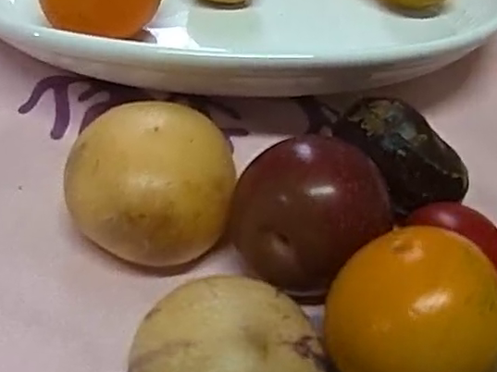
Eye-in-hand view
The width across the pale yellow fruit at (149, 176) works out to 4.2 cm.
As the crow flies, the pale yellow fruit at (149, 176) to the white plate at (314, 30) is 11.8 cm.
